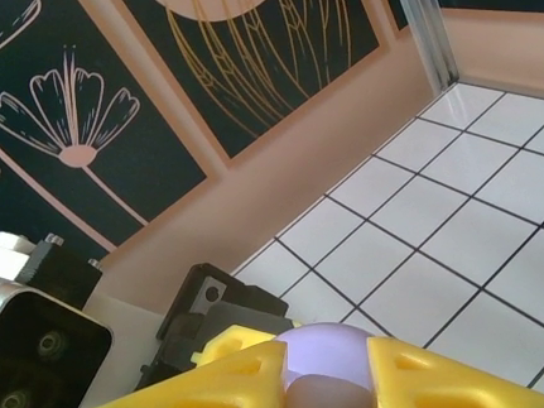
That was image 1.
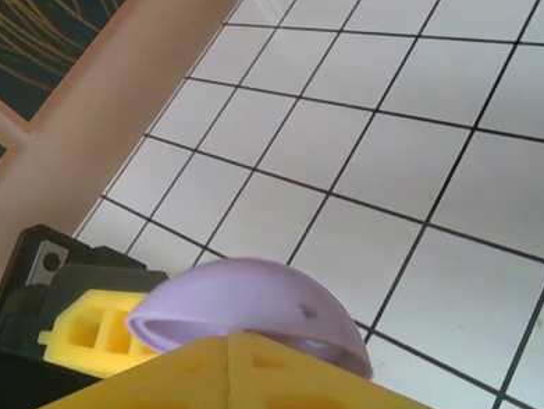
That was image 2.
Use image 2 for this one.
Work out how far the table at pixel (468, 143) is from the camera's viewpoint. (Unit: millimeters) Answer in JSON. {"estimate_mm": 499}
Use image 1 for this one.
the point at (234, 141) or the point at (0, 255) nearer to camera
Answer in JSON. {"estimate": "point at (0, 255)"}
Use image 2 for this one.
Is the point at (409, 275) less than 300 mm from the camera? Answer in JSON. {"estimate": false}
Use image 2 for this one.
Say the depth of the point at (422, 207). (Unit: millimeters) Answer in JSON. {"estimate_mm": 487}
